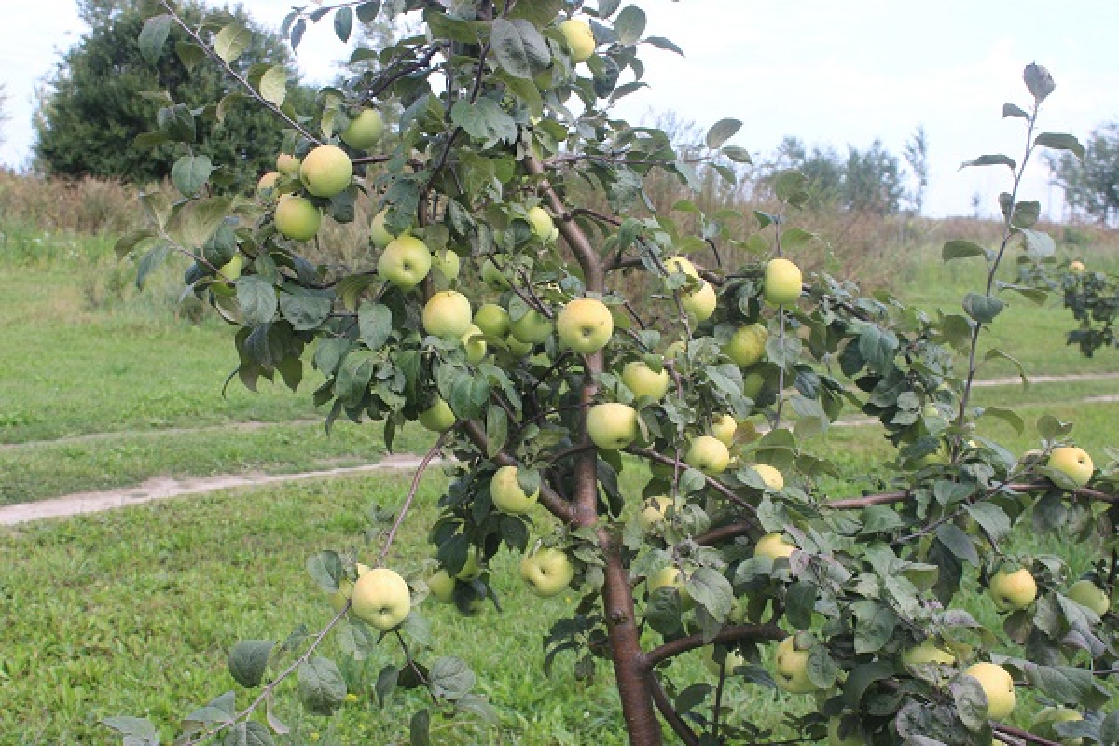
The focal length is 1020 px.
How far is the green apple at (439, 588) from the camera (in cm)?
170.3
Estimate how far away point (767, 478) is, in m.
1.488
